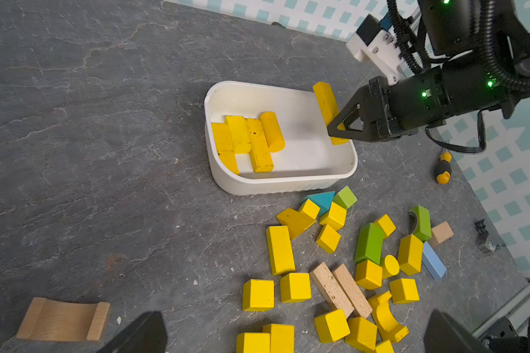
the white tray at (312, 164) sideways correction (centimetres; count right as positive) = 4
the green block at (369, 239) left/right of gripper = right
the white tray at (312, 164) forward separation from the fingertips along the approach axis (centimetres) = 39
